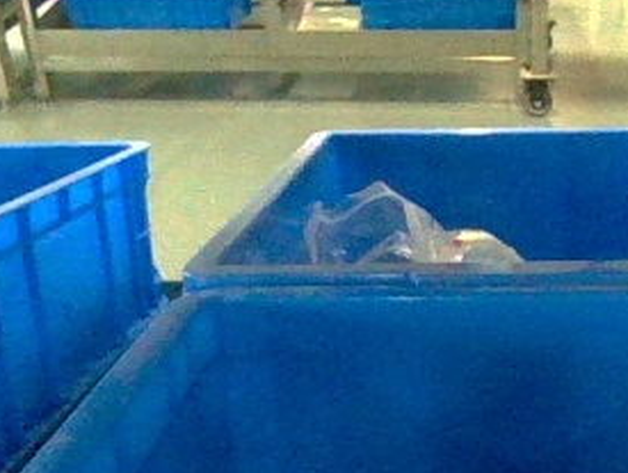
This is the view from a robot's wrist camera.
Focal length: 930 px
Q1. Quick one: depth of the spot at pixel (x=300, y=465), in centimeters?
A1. Roughly 45.4 centimeters.

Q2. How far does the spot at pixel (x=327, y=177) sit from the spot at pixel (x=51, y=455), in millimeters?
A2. The distance is about 578 millimeters.

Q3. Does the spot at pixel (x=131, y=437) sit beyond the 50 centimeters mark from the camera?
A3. nope

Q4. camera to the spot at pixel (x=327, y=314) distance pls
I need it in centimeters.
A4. The camera is 43.9 centimeters from the spot at pixel (x=327, y=314).

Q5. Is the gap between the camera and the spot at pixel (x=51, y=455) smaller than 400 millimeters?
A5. yep

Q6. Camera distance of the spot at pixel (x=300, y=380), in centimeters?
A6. Around 44.6 centimeters.

